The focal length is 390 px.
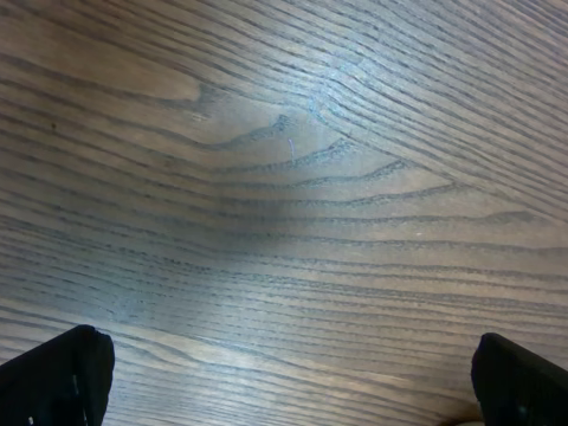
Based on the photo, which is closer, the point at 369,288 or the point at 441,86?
the point at 441,86

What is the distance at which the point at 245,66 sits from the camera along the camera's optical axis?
163mm

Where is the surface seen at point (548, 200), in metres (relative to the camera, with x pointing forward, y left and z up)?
(0.208, -0.146, 0.007)

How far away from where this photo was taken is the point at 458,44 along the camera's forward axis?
0.17m

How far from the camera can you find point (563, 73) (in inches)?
7.35

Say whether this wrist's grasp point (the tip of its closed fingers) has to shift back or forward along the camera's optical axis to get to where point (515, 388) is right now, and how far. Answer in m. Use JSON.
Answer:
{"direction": "back", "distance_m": 0.017}

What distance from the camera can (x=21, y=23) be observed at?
14.6 centimetres

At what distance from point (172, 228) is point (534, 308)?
0.22 meters

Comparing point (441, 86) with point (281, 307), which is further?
point (281, 307)

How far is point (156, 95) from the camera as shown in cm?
16.1

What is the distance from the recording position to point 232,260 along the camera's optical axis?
7.46 inches

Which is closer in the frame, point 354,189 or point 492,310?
point 354,189

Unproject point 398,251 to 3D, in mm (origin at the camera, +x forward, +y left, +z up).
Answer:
(203, -61, -20)

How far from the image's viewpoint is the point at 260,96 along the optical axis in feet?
0.55

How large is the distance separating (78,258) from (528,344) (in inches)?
10.43

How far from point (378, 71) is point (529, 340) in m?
0.19

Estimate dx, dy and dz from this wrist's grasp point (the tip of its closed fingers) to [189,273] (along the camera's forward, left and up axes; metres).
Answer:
(0.093, 0.046, 0.004)

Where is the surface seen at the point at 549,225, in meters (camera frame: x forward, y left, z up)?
(0.214, -0.150, -0.007)

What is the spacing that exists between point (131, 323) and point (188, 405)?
60 millimetres

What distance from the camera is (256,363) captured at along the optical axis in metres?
0.21

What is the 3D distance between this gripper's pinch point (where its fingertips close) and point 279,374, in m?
0.13

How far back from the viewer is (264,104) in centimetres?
16.9

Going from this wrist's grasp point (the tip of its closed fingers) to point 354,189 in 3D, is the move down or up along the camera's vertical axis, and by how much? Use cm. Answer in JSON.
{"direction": "up", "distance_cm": 4.5}

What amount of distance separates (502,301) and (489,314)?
1.1cm

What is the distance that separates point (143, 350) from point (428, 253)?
0.520ft
